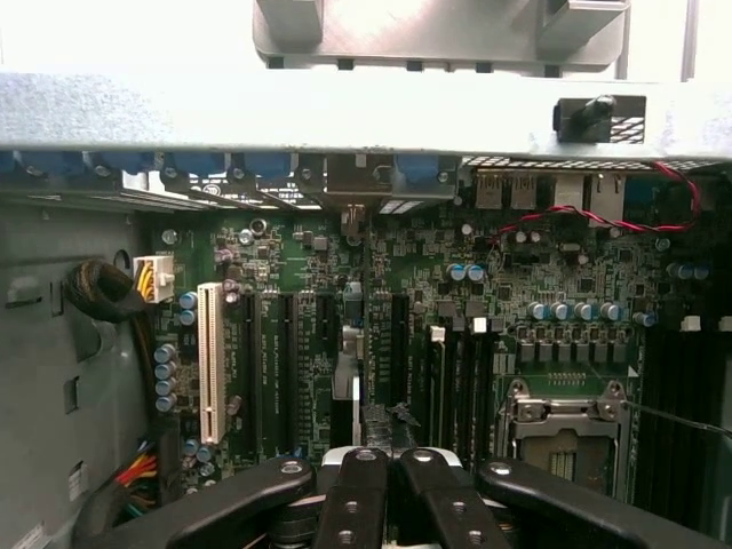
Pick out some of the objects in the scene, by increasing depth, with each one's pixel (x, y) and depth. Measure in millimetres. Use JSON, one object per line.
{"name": "black cable bundle", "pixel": [97, 288], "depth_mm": 187}
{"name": "gray plastic part", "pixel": [68, 426], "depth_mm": 189}
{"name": "white power connector", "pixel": [162, 275], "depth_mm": 229}
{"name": "white PCI slot", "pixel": [211, 332], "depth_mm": 237}
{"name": "blue capacitor", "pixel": [475, 273], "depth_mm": 240}
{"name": "blue capacitor", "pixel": [189, 300], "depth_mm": 241}
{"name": "blue capacitor", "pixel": [188, 317], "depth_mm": 241}
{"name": "black memory slot", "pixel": [287, 303], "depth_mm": 241}
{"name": "blue capacitor", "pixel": [165, 371], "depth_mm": 243}
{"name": "blue capacitor", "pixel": [166, 352], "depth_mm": 244}
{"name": "blue capacitor", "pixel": [164, 388], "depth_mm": 244}
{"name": "black memory slot", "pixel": [326, 312], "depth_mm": 244}
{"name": "blue capacitor", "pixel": [164, 404], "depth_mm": 245}
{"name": "black memory slot", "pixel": [399, 326], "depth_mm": 246}
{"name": "black memory slot", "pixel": [249, 356], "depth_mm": 247}
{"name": "blue capacitor", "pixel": [204, 453], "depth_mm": 247}
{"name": "blue capacitor", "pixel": [190, 446], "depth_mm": 247}
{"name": "black memory slot", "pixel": [484, 351], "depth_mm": 248}
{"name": "gray plastic part", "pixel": [514, 31], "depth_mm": 253}

